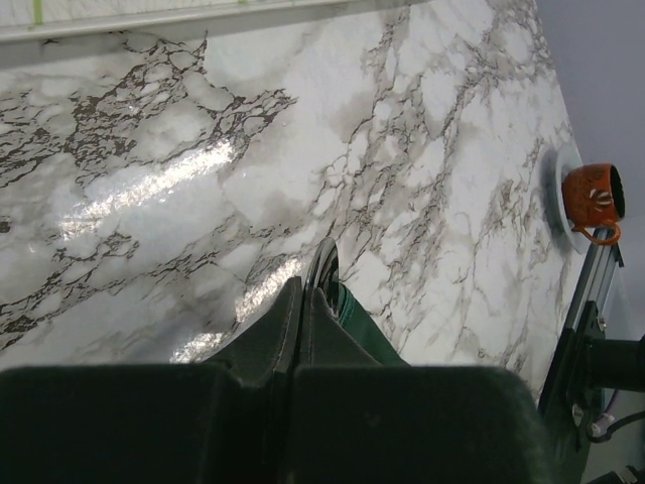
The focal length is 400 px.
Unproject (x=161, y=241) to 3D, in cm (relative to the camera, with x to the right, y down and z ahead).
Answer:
(-6.9, -0.2, 16.6)

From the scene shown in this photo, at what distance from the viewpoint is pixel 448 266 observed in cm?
32.2

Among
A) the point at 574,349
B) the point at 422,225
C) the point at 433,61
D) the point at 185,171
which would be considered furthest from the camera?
the point at 574,349

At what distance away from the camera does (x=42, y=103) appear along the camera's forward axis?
0.466 ft

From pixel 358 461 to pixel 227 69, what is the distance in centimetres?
20.6

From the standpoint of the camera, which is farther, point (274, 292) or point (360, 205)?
point (360, 205)

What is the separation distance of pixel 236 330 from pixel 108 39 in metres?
0.135

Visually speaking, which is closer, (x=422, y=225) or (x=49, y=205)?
(x=49, y=205)

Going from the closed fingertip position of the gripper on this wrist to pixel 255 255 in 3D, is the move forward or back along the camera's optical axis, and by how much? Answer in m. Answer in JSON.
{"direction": "forward", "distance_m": 0.048}

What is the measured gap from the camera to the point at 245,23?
20.8cm

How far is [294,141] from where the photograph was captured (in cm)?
22.3

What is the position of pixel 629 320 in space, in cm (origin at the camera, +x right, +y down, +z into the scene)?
(57.8, 13.9, 74.2)

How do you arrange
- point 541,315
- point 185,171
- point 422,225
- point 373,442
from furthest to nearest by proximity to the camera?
point 541,315 → point 422,225 → point 185,171 → point 373,442

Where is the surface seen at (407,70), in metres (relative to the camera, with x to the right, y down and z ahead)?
(0.066, -0.141, 0.313)

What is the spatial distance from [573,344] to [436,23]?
41.8 centimetres

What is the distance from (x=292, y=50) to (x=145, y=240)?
142 mm

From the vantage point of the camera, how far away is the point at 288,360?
81mm

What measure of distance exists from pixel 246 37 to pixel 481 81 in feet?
0.964

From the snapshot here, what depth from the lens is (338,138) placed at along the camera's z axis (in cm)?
24.8

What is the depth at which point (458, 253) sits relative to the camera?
334mm

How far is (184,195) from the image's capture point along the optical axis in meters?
0.175

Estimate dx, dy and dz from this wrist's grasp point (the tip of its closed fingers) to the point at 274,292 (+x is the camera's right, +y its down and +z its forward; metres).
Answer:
(-0.020, 0.005, 0.053)

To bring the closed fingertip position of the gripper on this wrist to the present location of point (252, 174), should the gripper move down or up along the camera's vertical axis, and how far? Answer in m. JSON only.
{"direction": "up", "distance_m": 0.055}

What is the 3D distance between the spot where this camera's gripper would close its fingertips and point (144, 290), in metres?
0.068

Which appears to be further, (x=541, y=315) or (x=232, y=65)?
(x=541, y=315)

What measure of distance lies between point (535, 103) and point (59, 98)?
552mm

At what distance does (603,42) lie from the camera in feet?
1.897
